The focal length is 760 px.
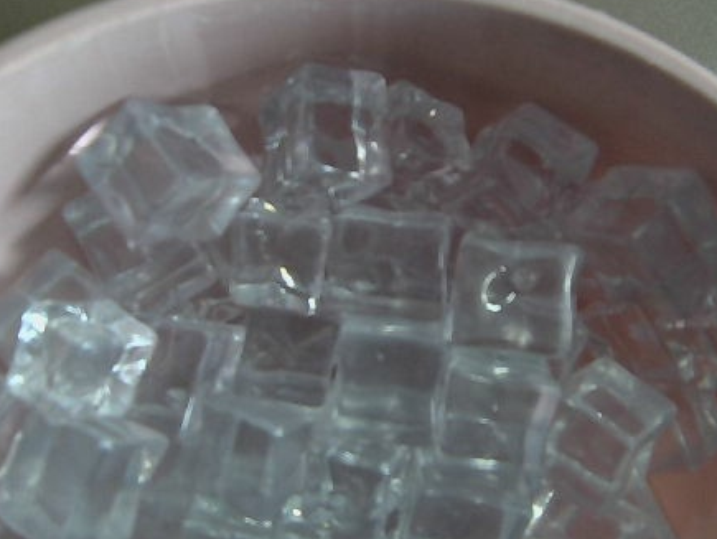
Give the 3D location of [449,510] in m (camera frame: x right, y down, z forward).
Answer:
(0.019, 0.050, 0.161)

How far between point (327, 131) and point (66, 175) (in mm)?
52

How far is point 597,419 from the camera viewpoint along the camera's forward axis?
15.9 cm

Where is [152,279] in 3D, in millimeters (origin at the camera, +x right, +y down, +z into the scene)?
(-41, 2, 157)

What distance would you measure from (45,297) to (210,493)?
0.055m

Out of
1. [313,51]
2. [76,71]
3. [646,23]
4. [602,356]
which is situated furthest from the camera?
[646,23]

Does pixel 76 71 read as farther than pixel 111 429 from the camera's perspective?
No

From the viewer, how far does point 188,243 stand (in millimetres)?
155

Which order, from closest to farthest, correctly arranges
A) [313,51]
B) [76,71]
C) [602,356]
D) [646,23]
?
[76,71], [313,51], [602,356], [646,23]

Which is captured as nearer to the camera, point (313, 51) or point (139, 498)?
point (313, 51)

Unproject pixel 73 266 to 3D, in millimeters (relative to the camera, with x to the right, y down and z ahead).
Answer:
(-62, -1, 172)

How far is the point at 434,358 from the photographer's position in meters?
0.155

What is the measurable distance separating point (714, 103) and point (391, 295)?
73 millimetres

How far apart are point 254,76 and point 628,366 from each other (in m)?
0.098

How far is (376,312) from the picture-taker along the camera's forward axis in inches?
6.14

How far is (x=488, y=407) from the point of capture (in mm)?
156

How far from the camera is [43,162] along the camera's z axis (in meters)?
0.147

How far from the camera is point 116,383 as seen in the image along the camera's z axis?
155 mm

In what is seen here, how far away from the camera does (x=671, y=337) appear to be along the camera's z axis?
15.3 centimetres

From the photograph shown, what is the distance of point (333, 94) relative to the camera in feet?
0.492

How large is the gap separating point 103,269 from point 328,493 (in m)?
0.065

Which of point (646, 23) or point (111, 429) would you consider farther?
point (646, 23)
